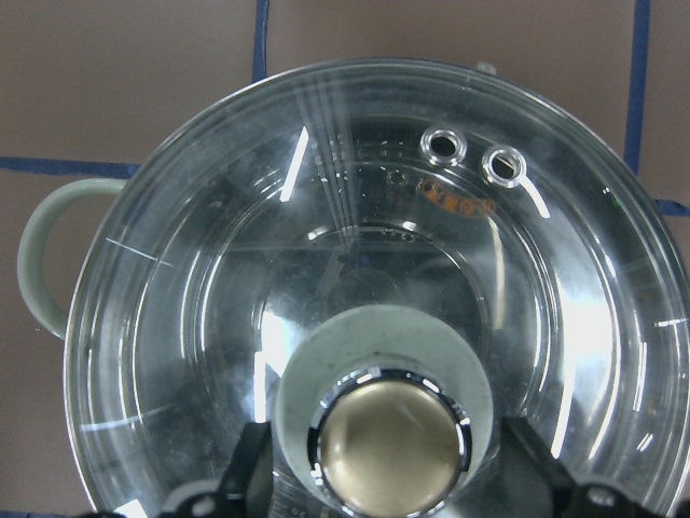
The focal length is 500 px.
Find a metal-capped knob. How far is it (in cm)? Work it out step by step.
Position in the image: (390, 444)
Edges: (331, 410), (450, 489)
Size in the image = √((450 − 331)² + (489 − 410)²) = 143 px
Actual size ≈ 3.7 cm
Depth = focal length × actual size / size in the image = 500 × 3.7 / 143 = 12.9 cm
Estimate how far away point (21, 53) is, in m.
0.33
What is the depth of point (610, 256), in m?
0.20
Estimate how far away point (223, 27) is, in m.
0.32
